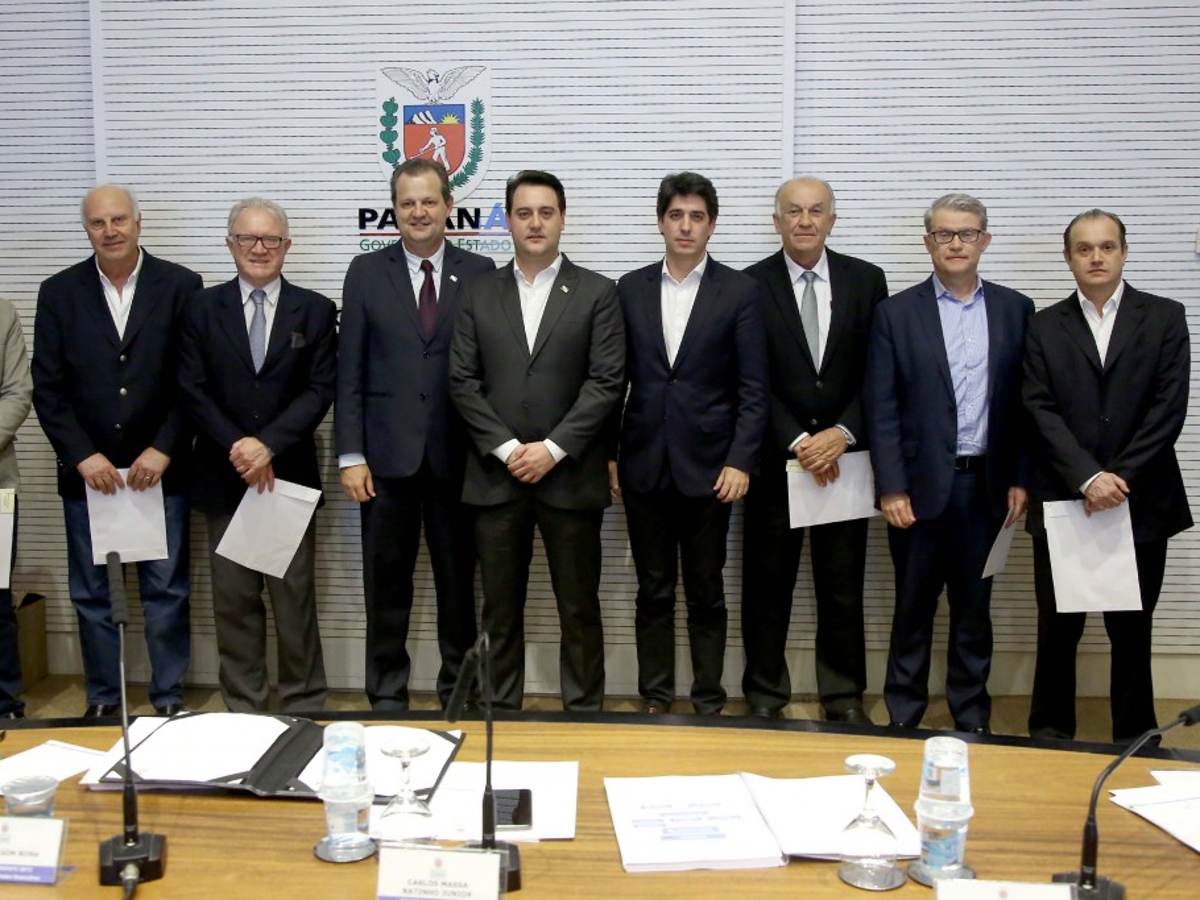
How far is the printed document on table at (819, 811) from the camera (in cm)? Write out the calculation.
Edge pixels: (740, 774), (918, 855)
True size ~ 30.8 cm
Size in pixels = sqrt((918 - 740)**2 + (855 - 774)**2) = 196 px
Focal length ~ 1130 px
Depth = focal length * true size / size in pixels = 1130 * 30.8 / 196 = 177.6 cm
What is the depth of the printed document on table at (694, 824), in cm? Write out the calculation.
Edge pixels: (612, 828), (767, 824)
True size ~ 24.0 cm
Size in pixels = sqrt((767 - 612)**2 + (828 - 824)**2) = 155 px
Depth = focal length * true size / size in pixels = 1130 * 24.0 / 155 = 175.0 cm
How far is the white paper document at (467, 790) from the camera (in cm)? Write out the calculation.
Edge pixels: (430, 800), (577, 802)
True size ~ 24.0 cm
Size in pixels = sqrt((577 - 430)**2 + (802 - 800)**2) = 147 px
Depth = focal length * true size / size in pixels = 1130 * 24.0 / 147 = 184.5 cm
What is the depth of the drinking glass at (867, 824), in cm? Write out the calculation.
Edge pixels: (872, 753), (872, 891)
True size ~ 19.8 cm
Size in pixels = 891 - 753 = 138 px
Depth = focal length * true size / size in pixels = 1130 * 19.8 / 138 = 162.1 cm
